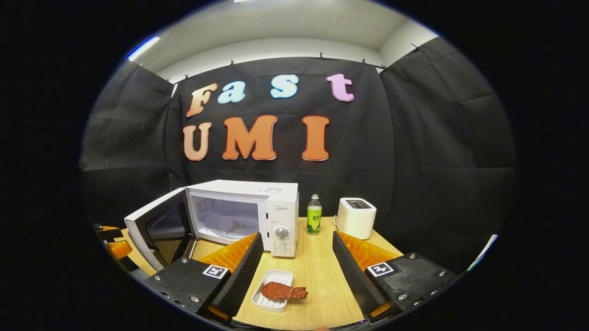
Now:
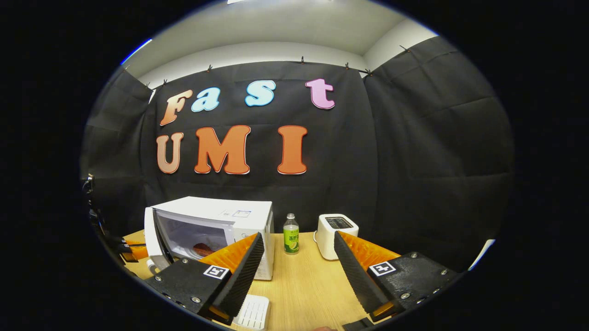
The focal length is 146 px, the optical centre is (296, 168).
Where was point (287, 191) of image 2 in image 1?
[311, 175]
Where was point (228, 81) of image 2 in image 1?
[252, 75]
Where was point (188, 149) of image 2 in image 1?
[215, 137]
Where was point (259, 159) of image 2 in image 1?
[284, 146]
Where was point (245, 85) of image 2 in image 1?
[269, 79]
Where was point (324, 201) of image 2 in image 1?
[345, 186]
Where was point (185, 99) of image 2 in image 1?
[210, 92]
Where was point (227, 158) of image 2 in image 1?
[255, 145]
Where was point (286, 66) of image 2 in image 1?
[307, 61]
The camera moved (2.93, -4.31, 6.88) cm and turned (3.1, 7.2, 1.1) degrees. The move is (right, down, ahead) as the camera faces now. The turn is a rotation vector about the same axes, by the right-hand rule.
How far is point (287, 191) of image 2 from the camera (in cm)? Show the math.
In image 1: (311, 175)
Lens distortion: small
Without the rotation = (311, 175) rotated by (-3.1, -7.2, -1.1) degrees = (293, 183)
Shift in y = 183 − 191 = -8 px, too small to triangulate
Depth by eye ≈ 81.3 cm
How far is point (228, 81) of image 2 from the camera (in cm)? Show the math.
In image 1: (252, 75)
Lens distortion: too large to triangulate
Depth by eye ≈ 80.9 cm
